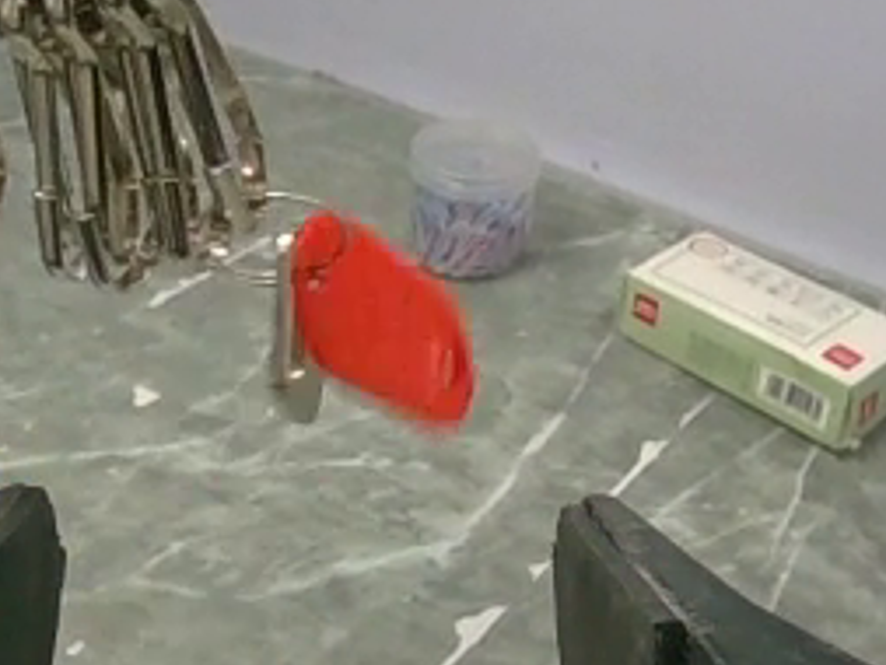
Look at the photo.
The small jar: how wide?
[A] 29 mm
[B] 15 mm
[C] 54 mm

C

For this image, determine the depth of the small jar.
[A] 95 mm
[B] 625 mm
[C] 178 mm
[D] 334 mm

B

